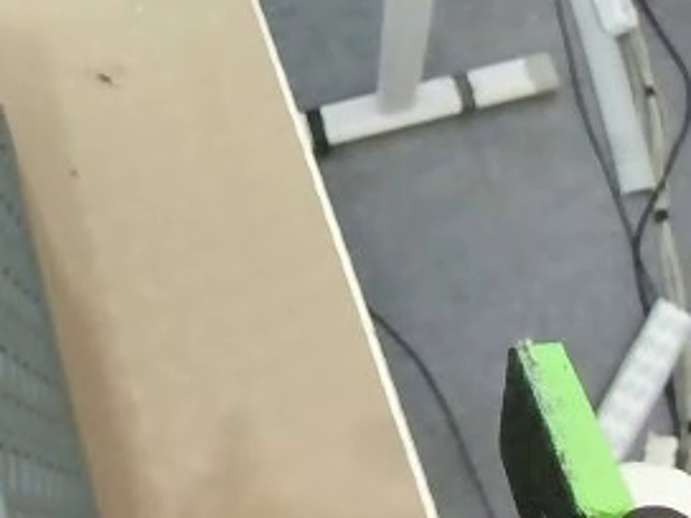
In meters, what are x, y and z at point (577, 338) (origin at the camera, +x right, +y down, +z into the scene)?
(0.324, 0.114, 1.266)

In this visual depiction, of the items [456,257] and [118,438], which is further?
[456,257]

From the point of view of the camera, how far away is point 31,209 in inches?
14.45

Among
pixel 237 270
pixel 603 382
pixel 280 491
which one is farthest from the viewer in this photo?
pixel 603 382

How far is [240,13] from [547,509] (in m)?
0.319

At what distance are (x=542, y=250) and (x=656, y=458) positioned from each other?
1.101 feet

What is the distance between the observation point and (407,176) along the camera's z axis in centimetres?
133.7

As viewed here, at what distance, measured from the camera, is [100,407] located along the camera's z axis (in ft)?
1.125

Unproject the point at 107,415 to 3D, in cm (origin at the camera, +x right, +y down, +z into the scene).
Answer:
(-8.9, 6.0, 34.2)

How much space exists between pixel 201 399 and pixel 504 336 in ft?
3.165

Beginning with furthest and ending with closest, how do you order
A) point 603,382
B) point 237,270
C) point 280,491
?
1. point 603,382
2. point 237,270
3. point 280,491

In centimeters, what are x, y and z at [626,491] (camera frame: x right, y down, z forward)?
(3.4, 2.8, 10.5)

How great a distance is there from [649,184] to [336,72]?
50.0 cm

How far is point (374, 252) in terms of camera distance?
1303 millimetres

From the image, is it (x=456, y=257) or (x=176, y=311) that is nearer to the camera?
(x=176, y=311)

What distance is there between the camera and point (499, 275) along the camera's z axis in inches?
50.97

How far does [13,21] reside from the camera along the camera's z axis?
0.395 metres

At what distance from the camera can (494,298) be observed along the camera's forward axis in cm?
128.4

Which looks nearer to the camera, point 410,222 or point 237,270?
point 237,270

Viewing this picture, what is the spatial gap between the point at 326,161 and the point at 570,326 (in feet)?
1.384

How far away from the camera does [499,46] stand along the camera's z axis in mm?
1407

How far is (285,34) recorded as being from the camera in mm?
1405

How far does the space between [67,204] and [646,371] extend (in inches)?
39.97
